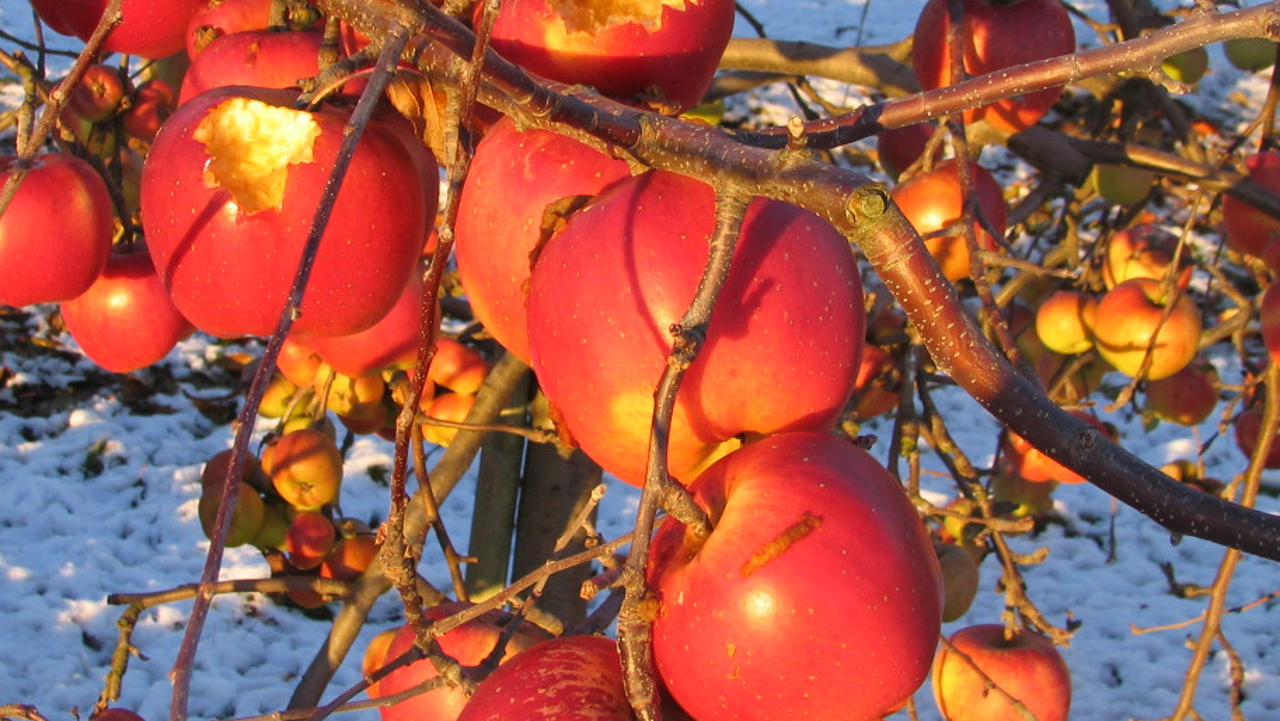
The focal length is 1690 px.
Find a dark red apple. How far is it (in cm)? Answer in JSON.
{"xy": [993, 45], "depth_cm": 72.9}
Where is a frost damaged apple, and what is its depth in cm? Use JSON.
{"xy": [269, 208], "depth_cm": 45.2}
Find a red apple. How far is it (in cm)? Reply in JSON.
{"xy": [655, 289], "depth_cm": 39.5}
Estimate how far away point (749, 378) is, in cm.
39.2
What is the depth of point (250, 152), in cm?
44.9
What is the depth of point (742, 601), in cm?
37.5
